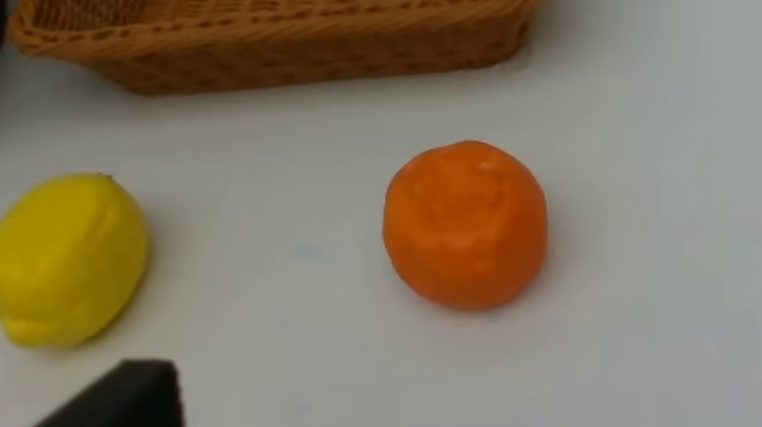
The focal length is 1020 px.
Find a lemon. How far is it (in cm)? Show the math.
Position in the image: (65, 258)
Edges: (12, 208), (117, 314)
Size in the image = sqrt((117 - 12)^2 + (314 - 208)^2) = 149 px
True size: about 6.5 cm
Depth = focal length * true size / size in the image = 1020 * 6.5 / 149 = 44.5 cm
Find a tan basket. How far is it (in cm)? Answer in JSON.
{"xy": [294, 43], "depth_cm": 49.8}
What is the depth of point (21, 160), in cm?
55.5
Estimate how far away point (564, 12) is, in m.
0.565
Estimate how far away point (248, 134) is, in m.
0.540
